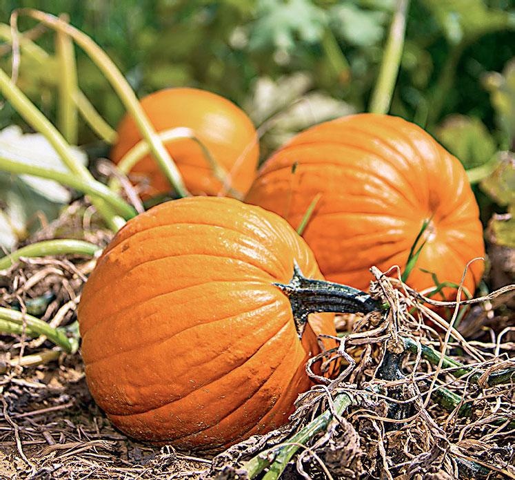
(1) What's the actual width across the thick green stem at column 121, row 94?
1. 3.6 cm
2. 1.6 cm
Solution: 2.
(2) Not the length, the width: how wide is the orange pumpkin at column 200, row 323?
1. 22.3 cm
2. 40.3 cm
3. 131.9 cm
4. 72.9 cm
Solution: 1.
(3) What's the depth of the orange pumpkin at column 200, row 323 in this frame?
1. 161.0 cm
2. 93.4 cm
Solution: 2.
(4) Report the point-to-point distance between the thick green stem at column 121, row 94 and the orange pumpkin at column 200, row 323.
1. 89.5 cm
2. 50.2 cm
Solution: 2.
